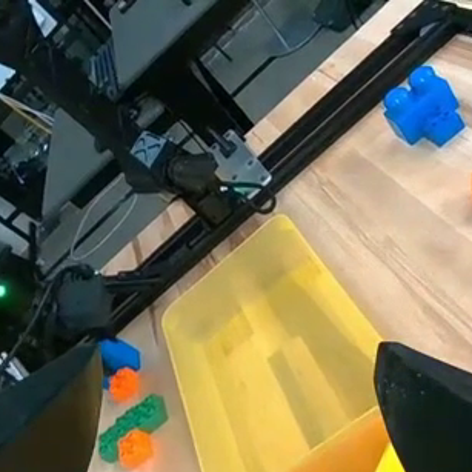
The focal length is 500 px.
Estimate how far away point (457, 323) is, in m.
0.413
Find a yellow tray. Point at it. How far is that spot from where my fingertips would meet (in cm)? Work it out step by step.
Where the fingertips would meet: pixel (246, 363), depth ~ 10.9 cm
Yellow tray: pixel (272, 362), depth ~ 52.3 cm
Ahead = object depth - fingertip depth = 52.3 - 10.9 = 41.4 cm
Right of the fingertips ~ 6.7 cm
Down from the fingertips ~ 6.9 cm
Total distance = sqrt(ahead**2 + right**2 + down**2) = sqrt(41.4**2 + 6.7**2 + 6.9**2) = 42.5 cm
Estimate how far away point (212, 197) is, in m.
0.674
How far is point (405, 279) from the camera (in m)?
0.471
